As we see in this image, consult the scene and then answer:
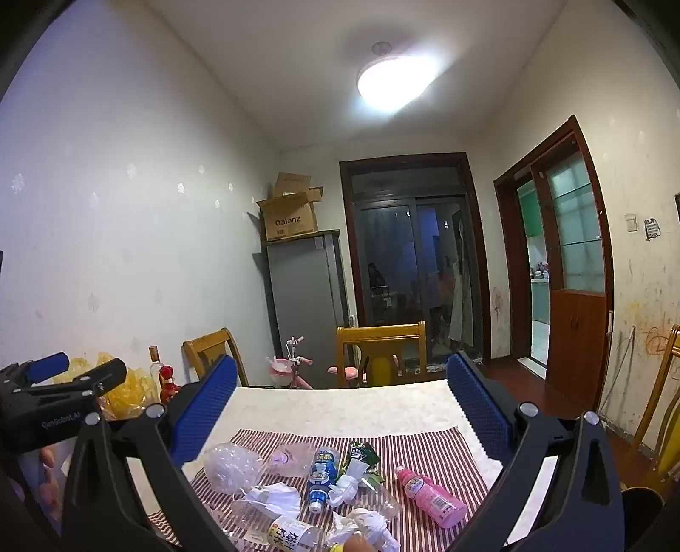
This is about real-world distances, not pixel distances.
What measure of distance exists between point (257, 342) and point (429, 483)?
5.908 feet

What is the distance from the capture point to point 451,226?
2.866 m

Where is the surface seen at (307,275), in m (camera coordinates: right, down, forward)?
(-0.293, -0.044, 2.111)

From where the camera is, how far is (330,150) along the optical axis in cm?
281.0

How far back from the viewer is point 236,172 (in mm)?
1801

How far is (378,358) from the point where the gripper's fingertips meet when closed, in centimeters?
104.7

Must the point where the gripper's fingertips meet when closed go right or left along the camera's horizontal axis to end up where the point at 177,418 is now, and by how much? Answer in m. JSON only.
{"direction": "left", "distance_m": 0.060}

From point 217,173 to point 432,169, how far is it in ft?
7.874

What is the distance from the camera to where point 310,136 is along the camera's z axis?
2580 mm

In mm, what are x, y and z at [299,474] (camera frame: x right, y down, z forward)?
(-91, 399, 422)

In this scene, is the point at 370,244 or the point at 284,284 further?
the point at 370,244

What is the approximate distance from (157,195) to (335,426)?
49.43 inches

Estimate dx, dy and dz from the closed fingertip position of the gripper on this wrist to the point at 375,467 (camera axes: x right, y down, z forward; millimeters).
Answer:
(67, 364, 320)

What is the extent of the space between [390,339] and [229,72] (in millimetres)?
2075

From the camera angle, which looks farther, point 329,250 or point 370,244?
point 370,244

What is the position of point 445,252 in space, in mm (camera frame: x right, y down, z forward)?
(1208, -330, 2910)

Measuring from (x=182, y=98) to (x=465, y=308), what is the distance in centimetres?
339.8

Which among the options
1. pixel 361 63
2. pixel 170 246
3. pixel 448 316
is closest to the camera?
pixel 170 246

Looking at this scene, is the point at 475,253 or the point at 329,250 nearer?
the point at 329,250

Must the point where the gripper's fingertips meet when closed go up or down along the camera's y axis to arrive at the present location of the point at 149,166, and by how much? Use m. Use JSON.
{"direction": "up", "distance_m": 0.586}

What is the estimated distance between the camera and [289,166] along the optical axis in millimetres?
2868

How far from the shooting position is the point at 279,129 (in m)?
2.320

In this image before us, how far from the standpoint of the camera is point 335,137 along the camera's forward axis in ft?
8.826

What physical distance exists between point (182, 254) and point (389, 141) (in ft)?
8.402

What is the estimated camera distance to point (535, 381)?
1.866m

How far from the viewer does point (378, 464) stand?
0.470 meters

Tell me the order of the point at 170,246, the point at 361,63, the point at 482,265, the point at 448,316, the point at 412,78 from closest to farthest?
the point at 170,246, the point at 412,78, the point at 361,63, the point at 482,265, the point at 448,316
